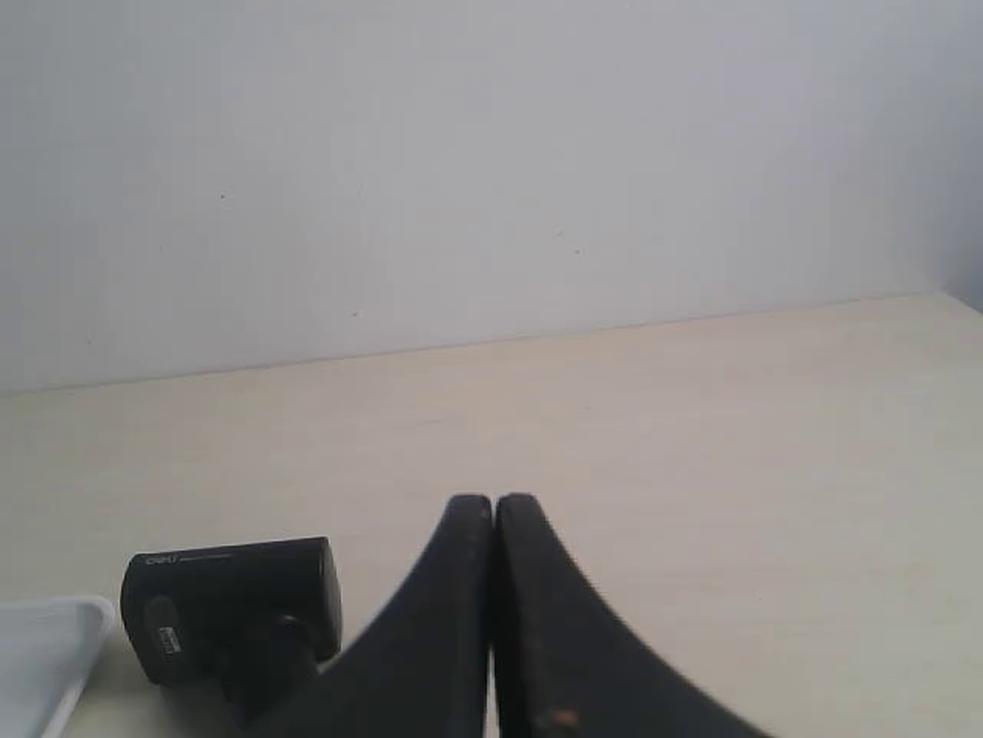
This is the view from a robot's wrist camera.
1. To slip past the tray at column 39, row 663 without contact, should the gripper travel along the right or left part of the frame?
right
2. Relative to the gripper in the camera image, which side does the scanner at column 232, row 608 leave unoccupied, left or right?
right
